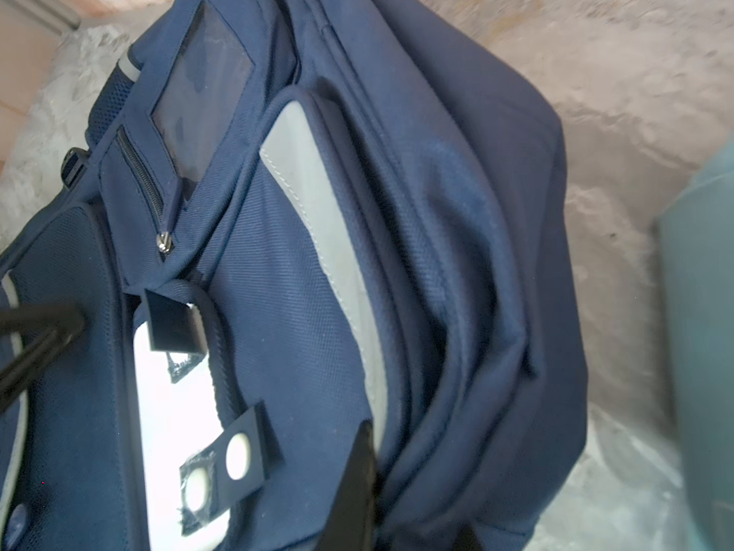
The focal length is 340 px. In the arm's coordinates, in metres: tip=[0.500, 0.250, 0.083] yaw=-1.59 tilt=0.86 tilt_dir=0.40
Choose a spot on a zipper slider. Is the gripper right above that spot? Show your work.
Zipper slider: at (170, 213)
Spot straight below the gripper: (452, 406)
Offset right in the image ≈ -0.134 m
Offset up in the image ≈ 0.088 m
Image right, in the arm's axes = (cos(yaw), sin(yaw)) = (cos(-1.59), sin(-1.59)) = (-0.019, -1.000)
Image up, in the arm's axes = (-sin(yaw), cos(yaw)) = (1.000, -0.019)
Move = offset right × image right + offset up × image up = -0.134 × (-0.019, -1.000) + 0.088 × (1.000, -0.019) = (0.091, 0.132) m
Target = tip + move = (0.500, 0.250) + (0.091, 0.132) = (0.591, 0.382) m
Distance to move = √(0.091² + 0.132²) = 0.160 m
Lined up (within 0.02 m)? 0.160 ≥ 0.02, so no
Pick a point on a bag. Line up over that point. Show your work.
Bag: at (299, 234)
Spot straight below the gripper: (452, 406)
Offset right in the image ≈ -0.039 m
Offset up in the image ≈ 0.062 m
Image right, in the arm's axes = (cos(yaw), sin(yaw)) = (cos(-1.59), sin(-1.59)) = (-0.019, -1.000)
Image up, in the arm's axes = (-sin(yaw), cos(yaw)) = (1.000, -0.019)
Move = offset right × image right + offset up × image up = -0.039 × (-0.019, -1.000) + 0.062 × (1.000, -0.019) = (0.063, 0.038) m
Target = tip + move = (0.500, 0.250) + (0.063, 0.038) = (0.563, 0.288) m
Distance to move = √(0.063² + 0.038²) = 0.074 m
Lined up already (within 0.02 m)? 0.074 ≥ 0.02, so no
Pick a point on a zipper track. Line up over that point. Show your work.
Zipper track: at (147, 181)
Spot straight below the gripper: (452, 406)
Offset right in the image ≈ -0.164 m
Offset up in the image ≈ 0.114 m
Image right, in the arm's axes = (cos(yaw), sin(yaw)) = (cos(-1.59), sin(-1.59)) = (-0.019, -1.000)
Image up, in the arm's axes = (-sin(yaw), cos(yaw)) = (1.000, -0.019)
Move = offset right × image right + offset up × image up = -0.164 × (-0.019, -1.000) + 0.114 × (1.000, -0.019) = (0.117, 0.162) m
Target = tip + move = (0.500, 0.250) + (0.117, 0.162) = (0.617, 0.412) m
Distance to move = √(0.117² + 0.162²) = 0.200 m
Lined up already (within 0.02 m)? 0.200 ≥ 0.02, so no
